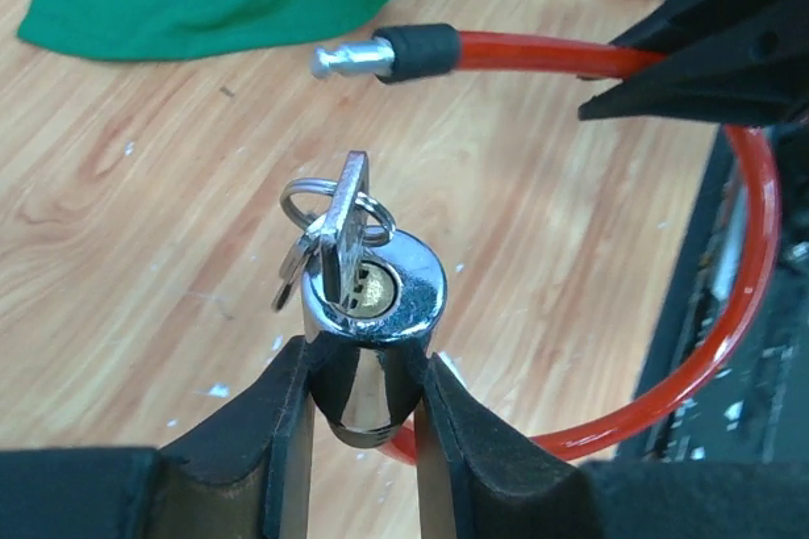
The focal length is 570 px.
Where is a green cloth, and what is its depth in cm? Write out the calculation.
Location: (209, 12)
Edge pixels: (28, 13), (376, 13)
Apparent size = 376 - 28 = 348 px
True size ≈ 22.6 cm
Distance from the camera = focal length × true size / apparent size = 570 × 22.6 / 348 = 37.0 cm
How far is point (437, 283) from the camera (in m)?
0.094
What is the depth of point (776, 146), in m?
0.450
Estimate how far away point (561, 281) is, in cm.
38.0
